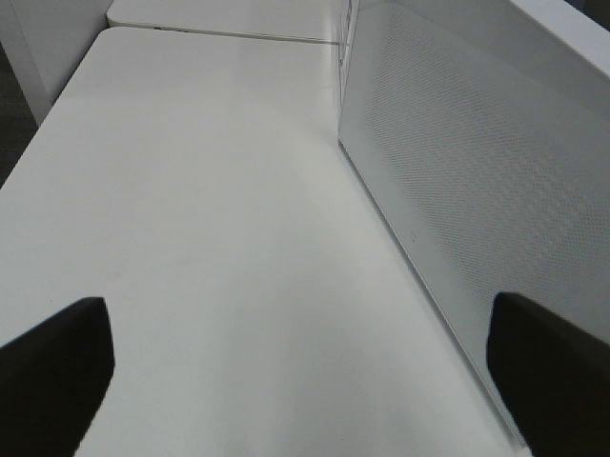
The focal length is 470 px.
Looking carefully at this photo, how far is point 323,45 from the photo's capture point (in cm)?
67.7

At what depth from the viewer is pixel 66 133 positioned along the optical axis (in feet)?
1.736

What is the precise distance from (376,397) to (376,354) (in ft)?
0.109

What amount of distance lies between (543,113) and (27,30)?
1.709 ft

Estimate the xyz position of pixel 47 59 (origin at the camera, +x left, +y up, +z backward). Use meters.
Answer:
(0.299, 0.173, -0.555)

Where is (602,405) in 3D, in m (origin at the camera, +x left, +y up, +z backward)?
(-0.051, -0.034, -0.081)

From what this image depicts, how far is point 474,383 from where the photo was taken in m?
0.364

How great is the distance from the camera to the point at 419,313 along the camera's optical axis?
0.401m

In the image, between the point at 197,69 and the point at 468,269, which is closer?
the point at 468,269

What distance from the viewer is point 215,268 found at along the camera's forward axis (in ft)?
1.380

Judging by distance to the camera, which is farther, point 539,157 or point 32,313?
point 32,313

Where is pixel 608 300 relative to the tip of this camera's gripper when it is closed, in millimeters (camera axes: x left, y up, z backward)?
(-149, -14, -111)

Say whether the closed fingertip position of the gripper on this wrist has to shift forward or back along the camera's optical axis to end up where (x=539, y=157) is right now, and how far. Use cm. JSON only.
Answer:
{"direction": "forward", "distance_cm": 13.5}

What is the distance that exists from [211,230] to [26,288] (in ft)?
0.523

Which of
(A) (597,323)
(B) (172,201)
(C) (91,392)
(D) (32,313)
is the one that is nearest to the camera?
(C) (91,392)

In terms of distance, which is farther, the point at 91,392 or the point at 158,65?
the point at 158,65

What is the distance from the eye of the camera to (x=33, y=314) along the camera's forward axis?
0.383 meters

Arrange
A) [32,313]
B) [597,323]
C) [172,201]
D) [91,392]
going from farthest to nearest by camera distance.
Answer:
[172,201], [32,313], [597,323], [91,392]

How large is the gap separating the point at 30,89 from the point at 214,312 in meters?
0.372

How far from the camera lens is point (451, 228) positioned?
1.163ft

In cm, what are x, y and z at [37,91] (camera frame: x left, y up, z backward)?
(31.2, 13.6, -55.8)

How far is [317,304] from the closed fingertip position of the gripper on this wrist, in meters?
0.286

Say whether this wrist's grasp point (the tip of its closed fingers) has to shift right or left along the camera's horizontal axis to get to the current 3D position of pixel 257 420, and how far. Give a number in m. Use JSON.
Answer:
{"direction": "left", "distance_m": 0.032}

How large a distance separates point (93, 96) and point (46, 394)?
1.815 feet

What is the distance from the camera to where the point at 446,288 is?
0.388 meters

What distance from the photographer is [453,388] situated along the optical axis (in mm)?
360

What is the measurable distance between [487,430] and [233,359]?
0.193m
